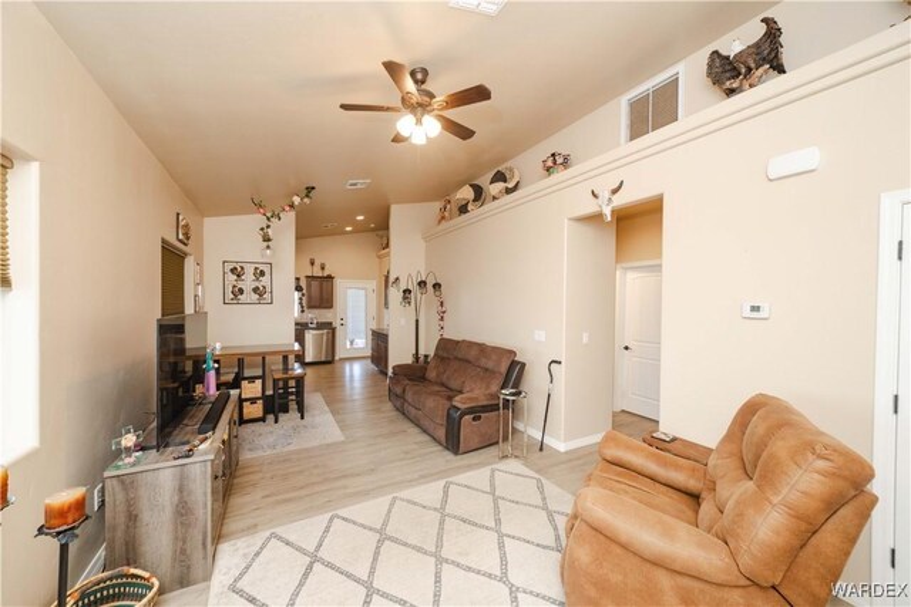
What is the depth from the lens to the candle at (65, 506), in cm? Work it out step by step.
Edges: (65, 489), (65, 528)
True size parallel to the image plane ≈ 13.7 cm
Size in the image = 528 - 489 = 39 px
Focal length ≈ 370 px
Depth = focal length · true size / size in the image = 370 · 13.7 / 39 = 130.0 cm
